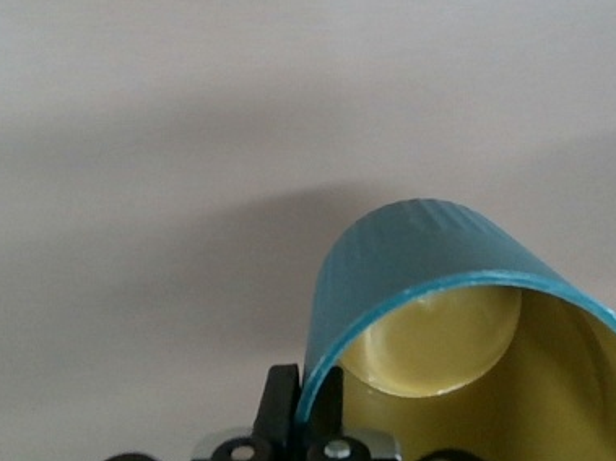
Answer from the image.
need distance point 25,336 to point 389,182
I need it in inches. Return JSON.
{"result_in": 8.6}
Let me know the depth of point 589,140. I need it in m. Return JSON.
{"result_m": 0.304}
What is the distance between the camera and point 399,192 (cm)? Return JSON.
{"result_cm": 32.0}
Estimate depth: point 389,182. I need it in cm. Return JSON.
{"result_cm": 31.8}
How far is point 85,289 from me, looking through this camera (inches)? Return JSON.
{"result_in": 13.8}
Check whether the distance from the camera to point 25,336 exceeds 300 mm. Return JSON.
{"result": true}
